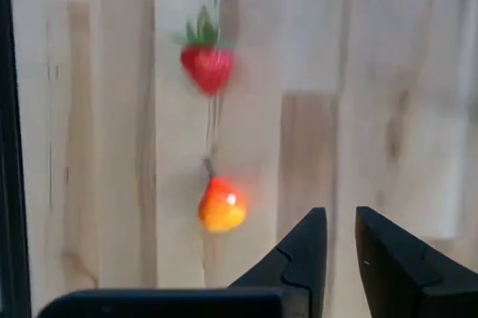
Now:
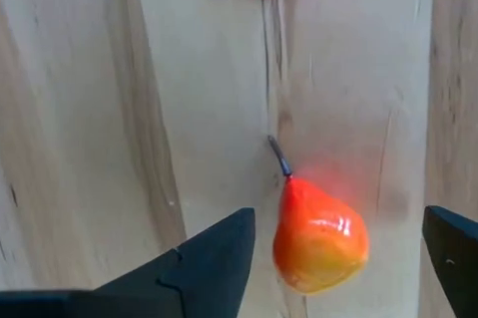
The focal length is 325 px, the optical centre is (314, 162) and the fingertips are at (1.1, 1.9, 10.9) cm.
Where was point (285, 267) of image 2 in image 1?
[202, 216]
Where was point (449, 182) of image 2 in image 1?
[290, 184]
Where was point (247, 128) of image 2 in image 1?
[196, 152]
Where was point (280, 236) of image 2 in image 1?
[202, 200]
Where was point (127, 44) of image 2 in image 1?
[146, 105]
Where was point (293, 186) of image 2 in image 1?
[213, 180]
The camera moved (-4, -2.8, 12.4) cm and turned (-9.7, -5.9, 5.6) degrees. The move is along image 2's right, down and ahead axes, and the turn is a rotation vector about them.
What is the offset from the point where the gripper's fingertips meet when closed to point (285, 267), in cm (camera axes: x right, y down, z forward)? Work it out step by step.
Same point in image 1: (202, 216)
Lens distortion: small
Corrected for the turn = (202, 216) rotated by (9.7, 5.9, -5.6) degrees = (243, 168)
Parallax in y = 168 - 267 = -99 px
Pixels from centre = 168 - 162 = 6 px
Depth = (focal length · move down - pixels from centre · move ahead) / parallax = (325 · (-2.8) - 6 · 12.4) / (-99) = (-910 - 74.4) / (-99) = -984.4 / (-99) = 9.9 cm
Right of the camera = (x - centre x) · depth / focal length = (285 - 314) · 9.9 / 325 = -0.9 cm
Down from the camera = (y - centre y) · depth / focal length = (267 - 162) · 9.9 / 325 = 3.2 cm
From the fingertips = (right, down, depth) - fingertips = (-0.9, 3.2, 9.9) - (1.1, 1.9, 10.9) = (-2.0, 1.3, -1.0) cm
Is that point where the fingertips would close? yes
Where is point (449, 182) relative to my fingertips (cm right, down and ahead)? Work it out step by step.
Same point in image 1: (290, 184)
Lens distortion: small
Corrected for the turn = (290, 184) rotated by (9.7, 5.9, -5.6) degrees = (323, 129)
Parallax in x = 323 - 449 = -126 px
Pixels from centre = 323 - 314 = 9 px
Depth = (focal length · move right - pixels from centre · move ahead) / parallax = (325 · (-4) - 9 · 12.4) / (-126) = (-1300 - 111.6) / (-126) = -1411.6 / (-126) = 11.2 cm
Right of the camera = (x - centre x) · depth / focal length = (449 - 314) · 11.2 / 325 = 4.7 cm
Down from the camera = (y - centre y) · depth / focal length = (182 - 162) · 11.2 / 325 = 0.7 cm
From the fingertips = (right, down, depth) - fingertips = (4.7, 0.7, 11.2) - (1.1, 1.9, 10.9) = (3.6, -1.2, 0.3) cm
Is that point where the fingertips would close? maybe
